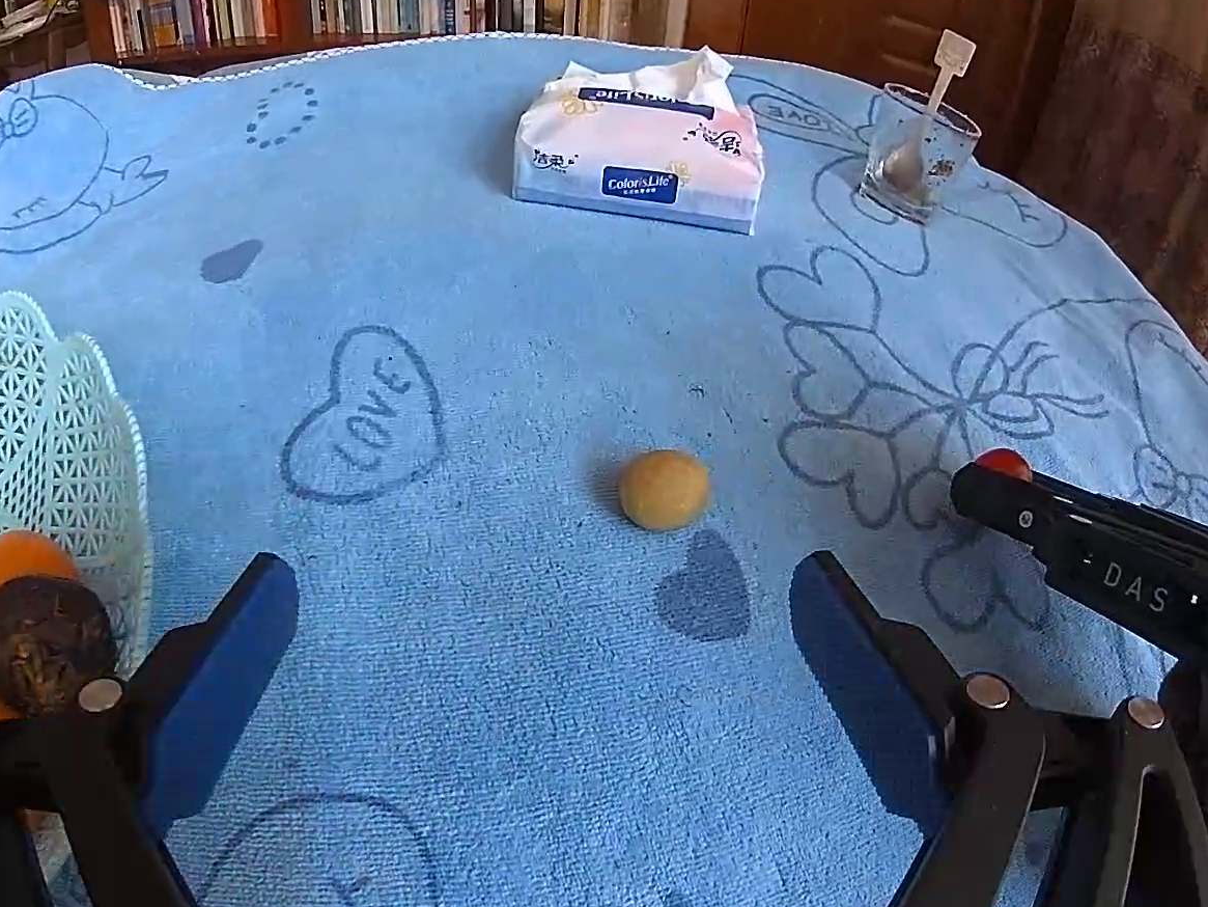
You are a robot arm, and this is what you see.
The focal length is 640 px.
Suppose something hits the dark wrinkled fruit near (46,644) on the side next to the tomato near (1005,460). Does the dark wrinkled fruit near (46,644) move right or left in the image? Left.
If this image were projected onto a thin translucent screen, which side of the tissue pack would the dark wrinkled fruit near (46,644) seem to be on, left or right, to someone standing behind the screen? Right.
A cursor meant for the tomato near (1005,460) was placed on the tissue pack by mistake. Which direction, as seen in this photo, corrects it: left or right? Right.
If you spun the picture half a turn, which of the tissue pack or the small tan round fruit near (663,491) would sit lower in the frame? The tissue pack.
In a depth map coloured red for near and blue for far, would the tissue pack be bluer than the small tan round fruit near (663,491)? Yes.
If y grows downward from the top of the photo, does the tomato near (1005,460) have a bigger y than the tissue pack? Yes.
